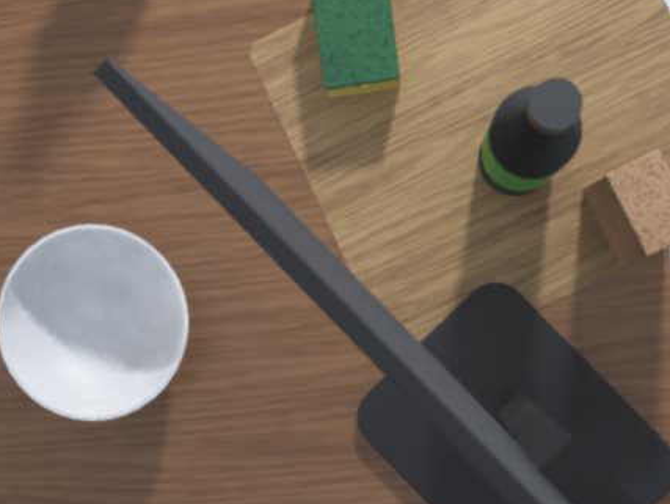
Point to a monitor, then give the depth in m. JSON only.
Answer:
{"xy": [499, 374], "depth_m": 0.808}

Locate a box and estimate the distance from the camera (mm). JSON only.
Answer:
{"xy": [640, 208], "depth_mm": 718}

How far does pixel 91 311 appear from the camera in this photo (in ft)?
2.762

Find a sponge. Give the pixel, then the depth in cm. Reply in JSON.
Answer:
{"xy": [355, 29], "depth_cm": 80.1}

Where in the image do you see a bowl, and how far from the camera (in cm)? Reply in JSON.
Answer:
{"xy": [91, 322], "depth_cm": 84.1}

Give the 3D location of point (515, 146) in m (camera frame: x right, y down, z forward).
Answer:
(0.116, -0.068, 0.664)

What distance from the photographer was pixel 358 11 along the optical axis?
80.2 centimetres

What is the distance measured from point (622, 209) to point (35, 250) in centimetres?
44.4

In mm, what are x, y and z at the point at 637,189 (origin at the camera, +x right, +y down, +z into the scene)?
(211, -44, 718)

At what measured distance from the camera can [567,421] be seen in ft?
2.631

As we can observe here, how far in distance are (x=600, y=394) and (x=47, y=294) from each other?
453 mm

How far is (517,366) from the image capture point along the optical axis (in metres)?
0.807

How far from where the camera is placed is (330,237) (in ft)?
2.735

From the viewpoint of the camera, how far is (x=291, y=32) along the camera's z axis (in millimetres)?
843

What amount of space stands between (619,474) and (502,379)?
0.117 meters

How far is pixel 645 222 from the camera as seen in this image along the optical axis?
0.717 metres

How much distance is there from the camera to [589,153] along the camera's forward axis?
0.820 meters
